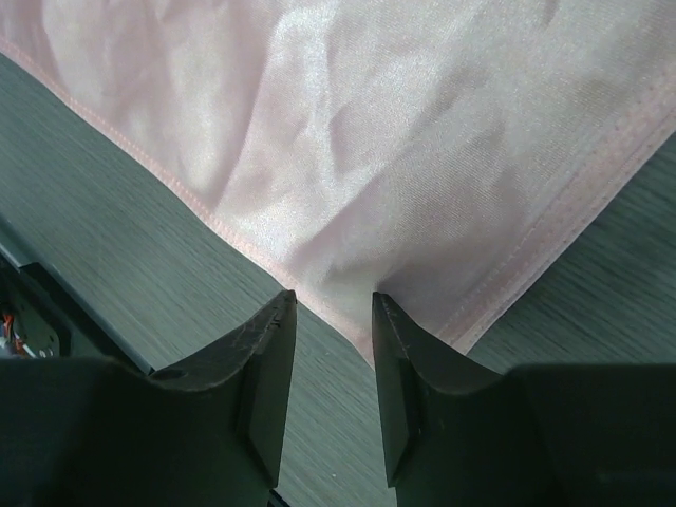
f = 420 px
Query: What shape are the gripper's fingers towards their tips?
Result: Tapered, narrowing at the tips
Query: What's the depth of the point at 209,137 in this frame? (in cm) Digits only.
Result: 16.8
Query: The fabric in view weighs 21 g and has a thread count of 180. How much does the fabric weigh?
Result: The fabric weighs 21 g.
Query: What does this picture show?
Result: A pale pink, slightly shiny cloth with stitched edges lies on a grey wood-grain surface, with two dark gripper fingers in front of it.
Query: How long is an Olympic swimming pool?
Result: An Olympic swimming pool is 50 metres long.
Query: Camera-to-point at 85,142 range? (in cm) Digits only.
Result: 22.3
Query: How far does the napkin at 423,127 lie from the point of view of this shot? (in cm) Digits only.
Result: 12.0
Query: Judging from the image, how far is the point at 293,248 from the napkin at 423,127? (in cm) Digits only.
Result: 7.1
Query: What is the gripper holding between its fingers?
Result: Nothing, the fingers are apart
